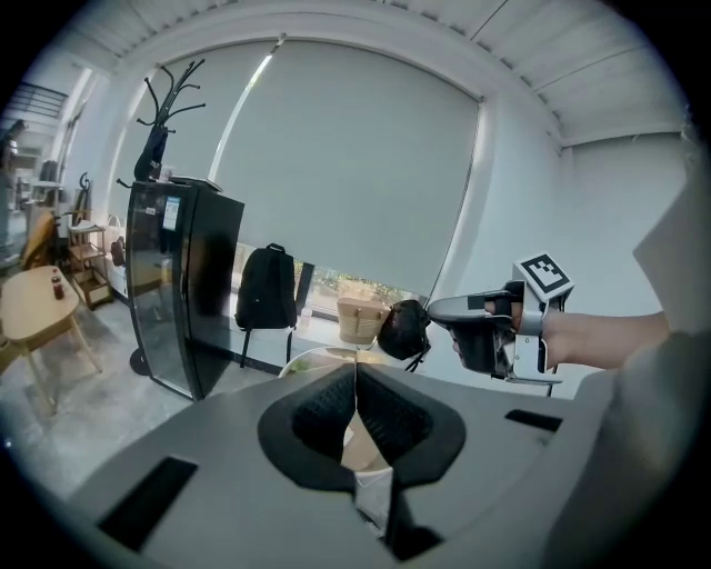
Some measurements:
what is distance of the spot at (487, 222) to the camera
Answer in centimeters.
96.9 cm.
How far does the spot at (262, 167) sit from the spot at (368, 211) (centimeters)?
82.1 cm.
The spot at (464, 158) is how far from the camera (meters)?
1.068 m.
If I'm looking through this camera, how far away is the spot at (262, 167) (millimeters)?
970 mm.
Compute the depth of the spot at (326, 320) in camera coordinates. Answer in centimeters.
133.2 cm.
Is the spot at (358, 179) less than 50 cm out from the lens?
No.
